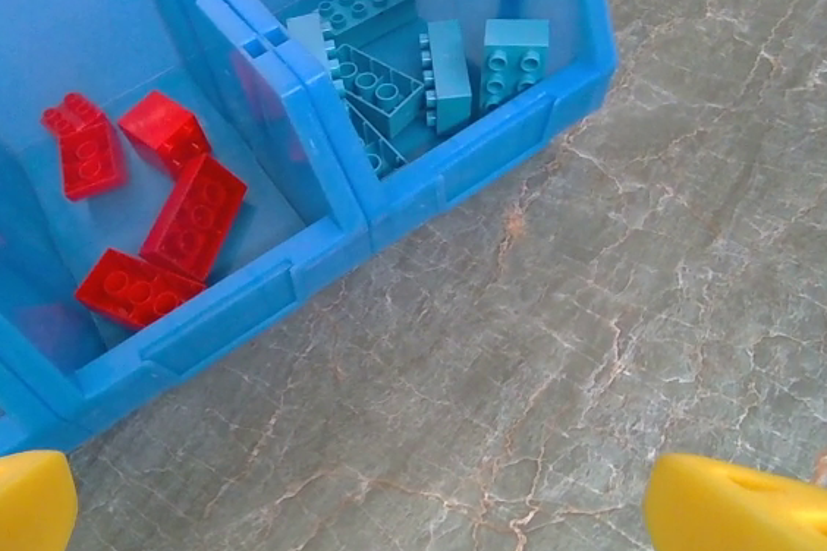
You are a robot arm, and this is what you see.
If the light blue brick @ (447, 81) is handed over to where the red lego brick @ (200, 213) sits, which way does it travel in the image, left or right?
left
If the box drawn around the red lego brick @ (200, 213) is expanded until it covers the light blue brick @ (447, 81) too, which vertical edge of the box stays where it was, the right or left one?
left
